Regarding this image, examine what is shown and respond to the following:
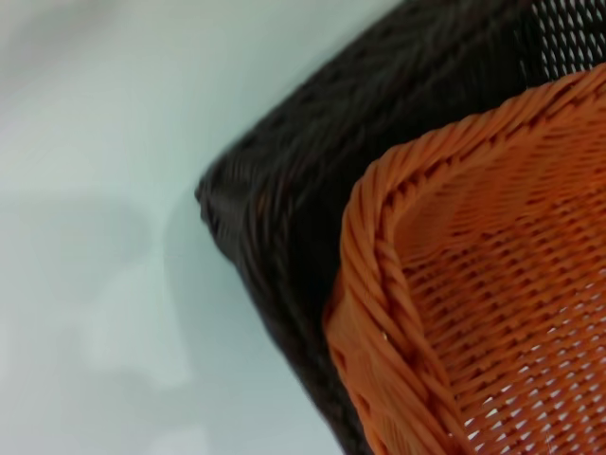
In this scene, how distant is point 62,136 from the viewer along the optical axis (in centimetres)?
25.0
